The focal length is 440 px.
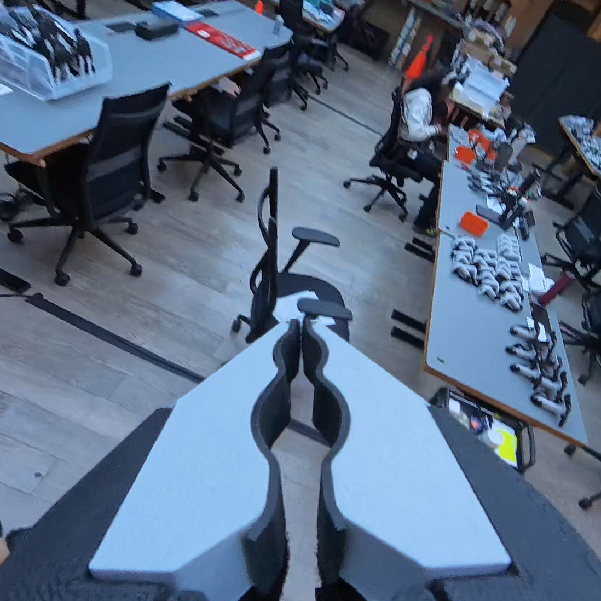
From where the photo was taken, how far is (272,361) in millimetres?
110

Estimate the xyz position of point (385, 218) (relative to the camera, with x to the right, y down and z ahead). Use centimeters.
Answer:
(79.9, -74.0, 432.1)

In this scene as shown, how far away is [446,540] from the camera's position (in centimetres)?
6.3

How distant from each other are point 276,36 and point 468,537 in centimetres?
475.2

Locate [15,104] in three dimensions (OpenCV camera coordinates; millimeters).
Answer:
(-1139, -759, 1895)

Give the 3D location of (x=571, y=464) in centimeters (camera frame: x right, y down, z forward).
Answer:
(175.9, 107.6, 272.4)

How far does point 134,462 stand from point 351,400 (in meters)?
0.045

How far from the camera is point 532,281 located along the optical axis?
2564mm

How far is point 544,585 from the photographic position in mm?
56

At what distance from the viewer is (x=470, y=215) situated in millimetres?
2791

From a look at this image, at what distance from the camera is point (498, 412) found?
1752 mm

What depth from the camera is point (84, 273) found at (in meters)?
2.474

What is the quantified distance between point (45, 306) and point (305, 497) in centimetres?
158.7

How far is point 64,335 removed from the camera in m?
2.138

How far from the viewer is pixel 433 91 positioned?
154.33 inches
